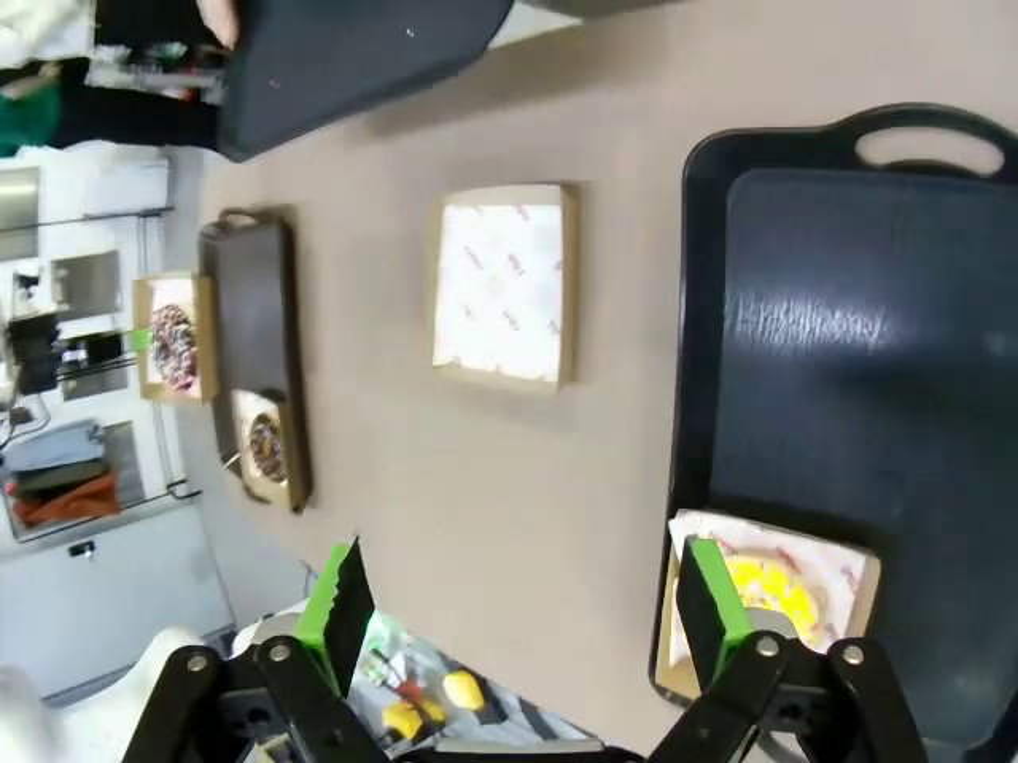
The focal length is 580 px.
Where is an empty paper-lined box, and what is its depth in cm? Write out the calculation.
Location: (501, 285)
Edges: (505, 186), (505, 382)
Size in pixels = 382 - 186 = 196 px
True size ≈ 15.0 cm
Distance from the camera = focal length · true size / size in pixels = 580 · 15.0 / 196 = 44.4 cm
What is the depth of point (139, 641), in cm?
339.8
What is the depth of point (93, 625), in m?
3.109
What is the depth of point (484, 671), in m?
0.556
